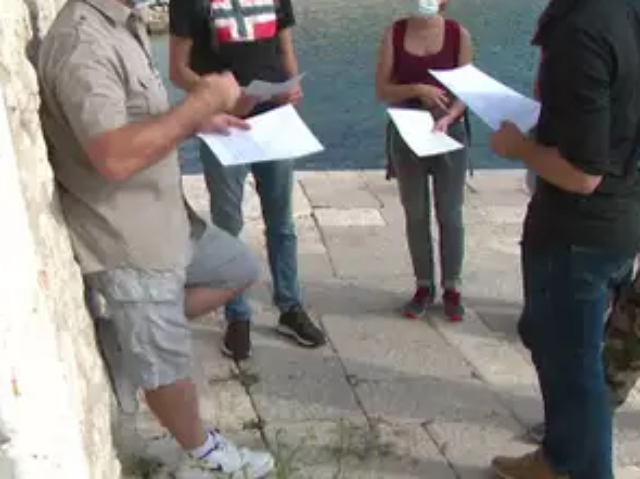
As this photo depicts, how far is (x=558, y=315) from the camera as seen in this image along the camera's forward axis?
276 cm

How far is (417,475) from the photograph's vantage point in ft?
10.9

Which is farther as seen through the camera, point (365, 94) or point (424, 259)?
point (365, 94)

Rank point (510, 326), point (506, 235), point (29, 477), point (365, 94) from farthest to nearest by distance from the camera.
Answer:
point (365, 94) > point (506, 235) > point (510, 326) > point (29, 477)

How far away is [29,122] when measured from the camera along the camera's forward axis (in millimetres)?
2379

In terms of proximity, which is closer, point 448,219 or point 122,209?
point 122,209

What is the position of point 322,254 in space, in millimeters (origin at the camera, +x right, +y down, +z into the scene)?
(20, 94, 5913)

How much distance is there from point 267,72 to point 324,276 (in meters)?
1.69

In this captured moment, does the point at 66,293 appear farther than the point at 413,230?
No

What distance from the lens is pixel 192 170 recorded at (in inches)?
596

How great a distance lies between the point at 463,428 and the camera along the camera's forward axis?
145 inches

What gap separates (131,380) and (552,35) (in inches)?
64.3

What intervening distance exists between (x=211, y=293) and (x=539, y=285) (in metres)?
1.10

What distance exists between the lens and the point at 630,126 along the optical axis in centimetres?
259

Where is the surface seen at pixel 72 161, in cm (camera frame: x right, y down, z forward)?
(-68, -22, 268)

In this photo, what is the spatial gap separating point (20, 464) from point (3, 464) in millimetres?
26

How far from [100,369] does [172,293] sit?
12.4 inches

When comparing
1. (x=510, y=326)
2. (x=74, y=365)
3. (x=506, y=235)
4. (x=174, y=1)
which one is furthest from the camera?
(x=506, y=235)

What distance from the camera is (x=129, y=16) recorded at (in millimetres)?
2805

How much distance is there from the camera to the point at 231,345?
4329 millimetres

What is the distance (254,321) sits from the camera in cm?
477

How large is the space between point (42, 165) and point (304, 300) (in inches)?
109

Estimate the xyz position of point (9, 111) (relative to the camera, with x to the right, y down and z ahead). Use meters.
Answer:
(-0.67, -0.28, 2.11)
